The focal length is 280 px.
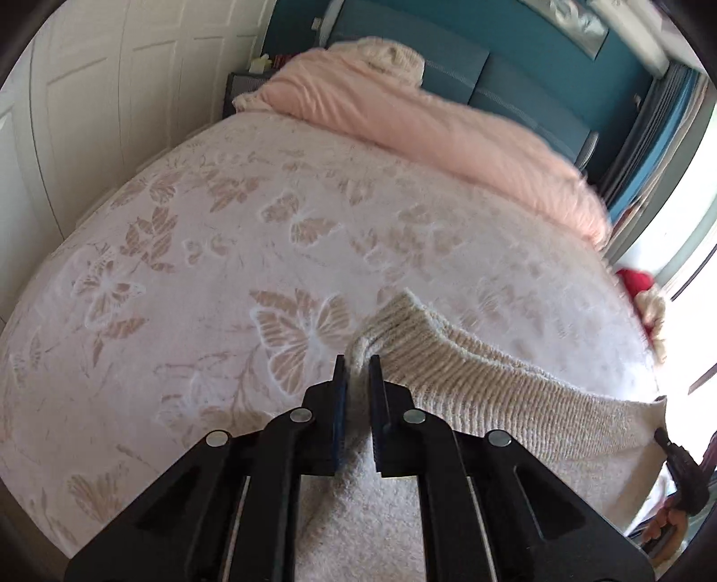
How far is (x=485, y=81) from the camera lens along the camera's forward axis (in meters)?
1.154

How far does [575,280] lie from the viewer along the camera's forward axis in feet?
2.286

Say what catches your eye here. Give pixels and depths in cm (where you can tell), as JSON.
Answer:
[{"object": "teal headboard", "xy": [515, 85], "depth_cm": 112.5}, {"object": "butterfly-patterned bedspread", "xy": [223, 268], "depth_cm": 31.2}, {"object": "cream sweater", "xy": [471, 381]}, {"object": "pink duvet", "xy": [426, 125], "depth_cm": 69.1}]

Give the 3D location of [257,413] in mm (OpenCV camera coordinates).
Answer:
(-93, 114, 227)

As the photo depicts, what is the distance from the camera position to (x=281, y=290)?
12.74 inches

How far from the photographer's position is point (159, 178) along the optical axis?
0.365 meters

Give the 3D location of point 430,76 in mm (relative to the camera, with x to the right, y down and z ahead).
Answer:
(409, -1208, 1170)

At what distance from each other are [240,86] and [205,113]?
0.858 feet

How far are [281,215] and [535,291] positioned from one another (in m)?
0.550

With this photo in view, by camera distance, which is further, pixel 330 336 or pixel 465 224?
pixel 465 224

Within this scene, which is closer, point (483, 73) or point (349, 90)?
point (349, 90)

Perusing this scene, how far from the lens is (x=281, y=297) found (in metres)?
0.318

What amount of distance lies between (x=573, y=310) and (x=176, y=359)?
0.823 m

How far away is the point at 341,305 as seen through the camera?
0.341m

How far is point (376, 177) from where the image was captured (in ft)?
1.940

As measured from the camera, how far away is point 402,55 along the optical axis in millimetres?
956

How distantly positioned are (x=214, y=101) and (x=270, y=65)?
41.0 centimetres
